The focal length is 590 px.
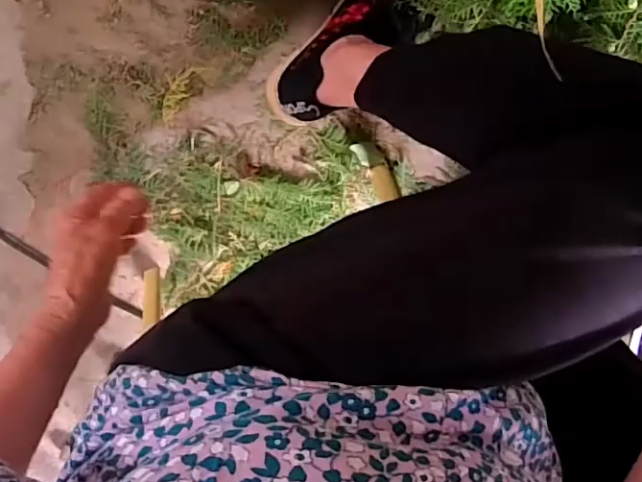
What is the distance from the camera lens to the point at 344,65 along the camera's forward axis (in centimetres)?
52.8

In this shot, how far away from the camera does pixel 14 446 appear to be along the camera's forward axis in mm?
343

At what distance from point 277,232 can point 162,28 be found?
0.930ft

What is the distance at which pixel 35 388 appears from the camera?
356 millimetres

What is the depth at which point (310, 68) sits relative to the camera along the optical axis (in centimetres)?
56.0

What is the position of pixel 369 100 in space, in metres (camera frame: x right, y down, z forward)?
(0.044, -0.120, 0.501)

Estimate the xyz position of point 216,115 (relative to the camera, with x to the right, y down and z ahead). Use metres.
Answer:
(-0.120, -0.148, 0.673)

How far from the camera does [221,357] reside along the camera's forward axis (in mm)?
295

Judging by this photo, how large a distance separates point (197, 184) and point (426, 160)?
284mm

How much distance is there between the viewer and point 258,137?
690 mm

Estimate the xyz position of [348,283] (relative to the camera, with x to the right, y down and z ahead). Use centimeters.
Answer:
(1.6, 2.4, 33.1)

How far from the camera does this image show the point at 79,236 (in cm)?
40.9

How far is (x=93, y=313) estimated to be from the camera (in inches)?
15.91

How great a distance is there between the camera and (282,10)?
644 millimetres
